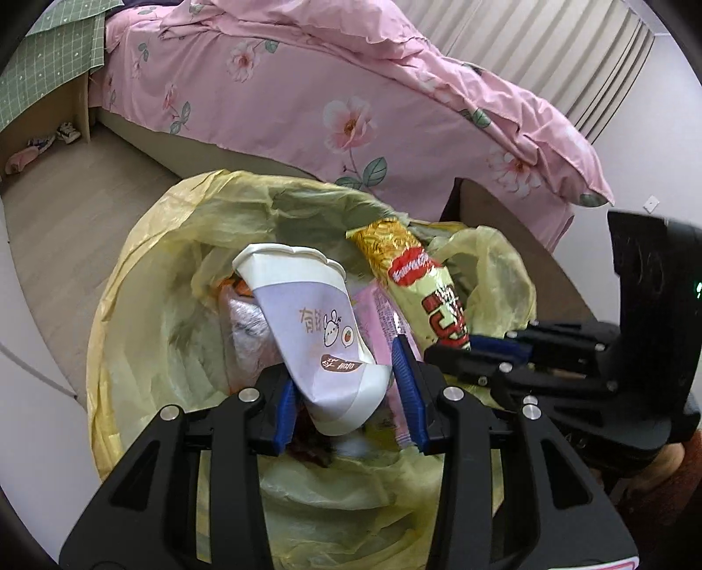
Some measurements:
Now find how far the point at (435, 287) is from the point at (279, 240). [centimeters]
11.7 cm.
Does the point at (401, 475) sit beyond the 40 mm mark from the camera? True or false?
True.
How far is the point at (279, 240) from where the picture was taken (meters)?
0.198 m.
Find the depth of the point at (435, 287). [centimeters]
16.1 cm.
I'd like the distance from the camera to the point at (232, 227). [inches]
6.0 in.
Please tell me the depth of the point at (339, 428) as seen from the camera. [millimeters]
94 mm.
